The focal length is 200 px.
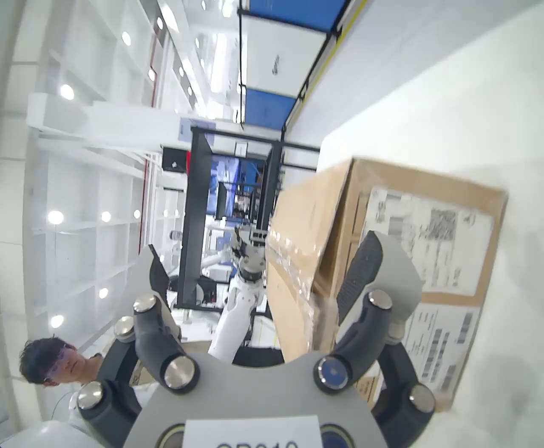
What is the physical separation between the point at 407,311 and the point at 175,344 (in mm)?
83

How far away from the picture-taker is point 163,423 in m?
0.051

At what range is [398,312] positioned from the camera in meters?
0.073

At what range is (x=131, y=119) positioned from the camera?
3.367 m

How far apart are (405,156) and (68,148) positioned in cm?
518.2

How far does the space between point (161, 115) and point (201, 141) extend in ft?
10.653

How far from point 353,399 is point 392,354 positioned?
0.102 feet

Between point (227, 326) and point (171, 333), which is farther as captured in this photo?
point (227, 326)

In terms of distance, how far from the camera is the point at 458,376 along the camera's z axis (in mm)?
185

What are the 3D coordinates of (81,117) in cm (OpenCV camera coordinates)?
(-316.1, -179.0, 332.5)

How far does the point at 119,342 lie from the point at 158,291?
24mm

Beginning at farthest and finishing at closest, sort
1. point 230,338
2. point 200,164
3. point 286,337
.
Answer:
point 200,164 → point 230,338 → point 286,337

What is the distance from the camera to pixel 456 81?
0.224m

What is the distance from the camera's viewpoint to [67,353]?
0.839m

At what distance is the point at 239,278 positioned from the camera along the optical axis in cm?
56.1

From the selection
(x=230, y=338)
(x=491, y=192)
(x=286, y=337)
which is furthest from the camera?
(x=230, y=338)

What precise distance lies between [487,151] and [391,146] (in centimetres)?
16.5

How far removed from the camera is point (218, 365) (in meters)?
0.061

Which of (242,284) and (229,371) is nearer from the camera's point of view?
(229,371)

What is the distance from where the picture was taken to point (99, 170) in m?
4.277

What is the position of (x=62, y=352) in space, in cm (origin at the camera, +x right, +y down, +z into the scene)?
(-87.6, 56.1, 82.2)

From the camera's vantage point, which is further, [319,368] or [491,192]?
[491,192]

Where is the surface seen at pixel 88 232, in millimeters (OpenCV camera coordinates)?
(-3679, 226, 4138)
